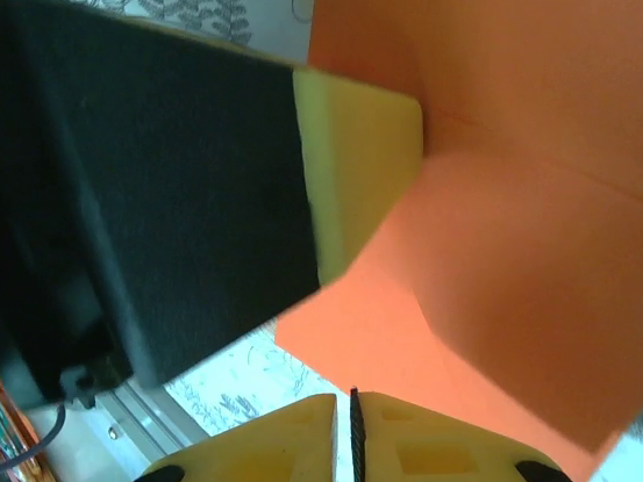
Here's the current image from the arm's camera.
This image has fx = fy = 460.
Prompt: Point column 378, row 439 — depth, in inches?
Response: 2.7 in

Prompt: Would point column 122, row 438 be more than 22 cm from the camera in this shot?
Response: yes

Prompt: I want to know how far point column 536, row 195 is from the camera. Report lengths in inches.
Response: 3.3 in

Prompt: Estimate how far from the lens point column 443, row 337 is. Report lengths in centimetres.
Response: 11.1 cm

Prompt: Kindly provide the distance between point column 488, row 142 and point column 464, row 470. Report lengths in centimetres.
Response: 5.9 cm

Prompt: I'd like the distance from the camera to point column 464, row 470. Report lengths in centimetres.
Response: 6.5 cm

